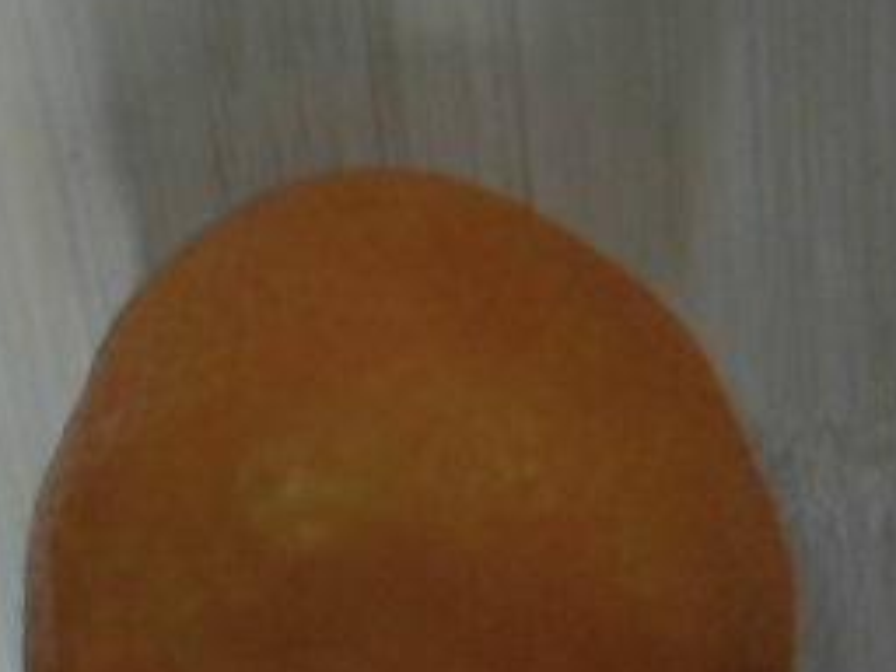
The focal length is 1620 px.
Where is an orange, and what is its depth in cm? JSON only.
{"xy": [411, 565], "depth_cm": 12.7}
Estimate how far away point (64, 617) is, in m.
0.14
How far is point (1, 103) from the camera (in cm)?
18.9
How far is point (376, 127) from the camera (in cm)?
18.5
